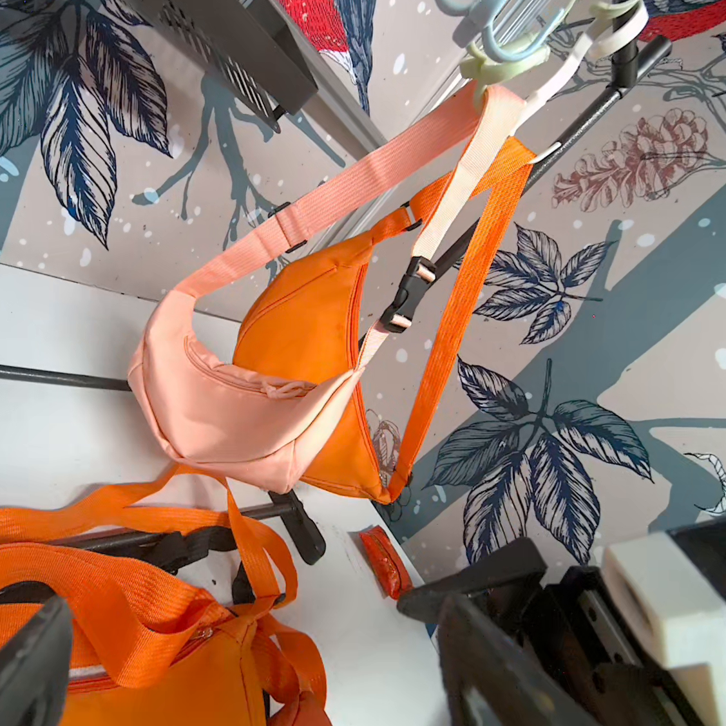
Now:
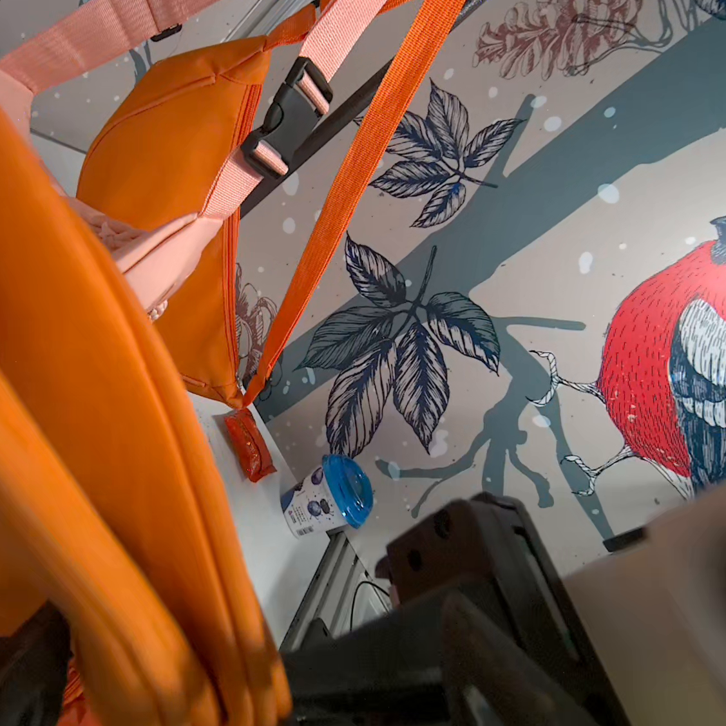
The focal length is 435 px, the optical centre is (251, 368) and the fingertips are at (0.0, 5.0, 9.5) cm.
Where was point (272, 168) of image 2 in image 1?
[401, 325]
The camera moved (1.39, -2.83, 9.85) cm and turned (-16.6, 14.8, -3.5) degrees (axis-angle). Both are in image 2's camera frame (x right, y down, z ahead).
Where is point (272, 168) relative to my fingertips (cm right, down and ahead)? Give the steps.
In image 1: (401, 325)
Lens distortion: small, but non-square pixels can throw off triangulation
Estimated depth ≈ 28.8 cm
Right of the camera ≈ 1.4 cm
Down from the camera ≈ -12.4 cm
Offset = (right, down, depth) - fingertips = (1.4, -12.4, 28.8) - (0.0, 5.0, 9.5) = (1.4, -17.4, 19.3) cm
Between the fingers? no
